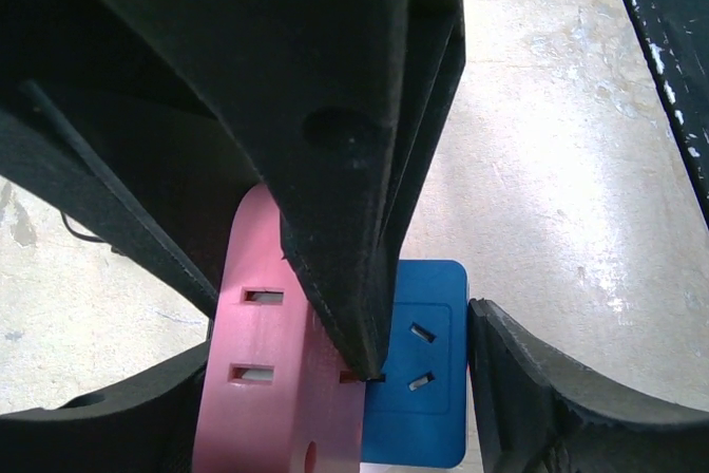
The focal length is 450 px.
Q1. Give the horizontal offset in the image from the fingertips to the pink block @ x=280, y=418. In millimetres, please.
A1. 12 left

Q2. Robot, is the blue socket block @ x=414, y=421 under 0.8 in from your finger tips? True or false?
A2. False

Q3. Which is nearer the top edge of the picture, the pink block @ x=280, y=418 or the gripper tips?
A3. The gripper tips

